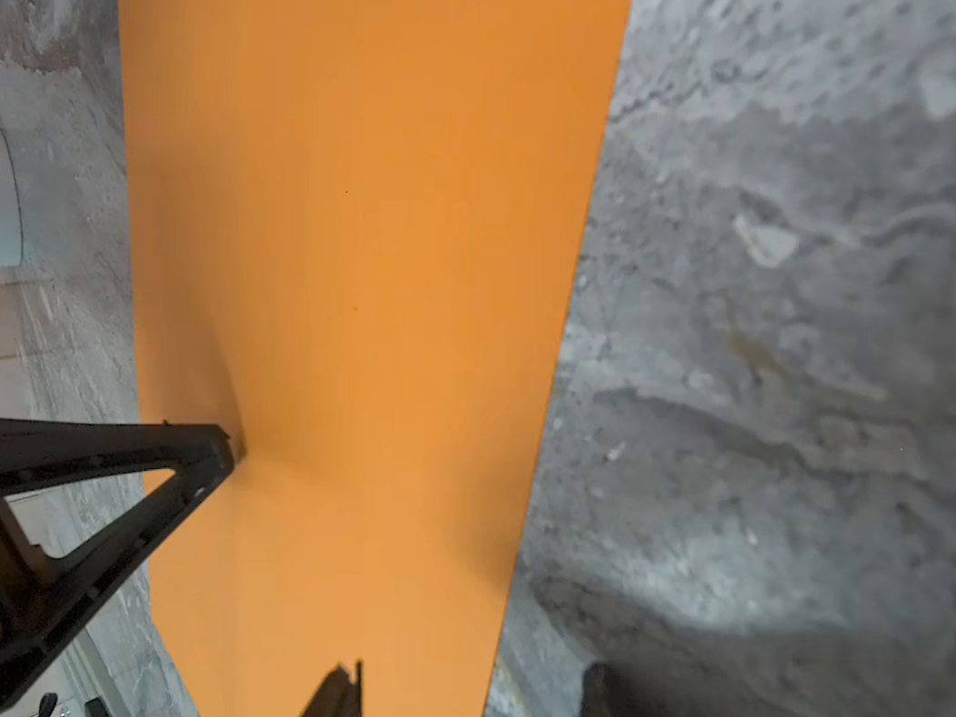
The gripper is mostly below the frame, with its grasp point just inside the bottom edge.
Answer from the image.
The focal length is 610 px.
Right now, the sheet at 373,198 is 8.6 cm from the gripper tips.
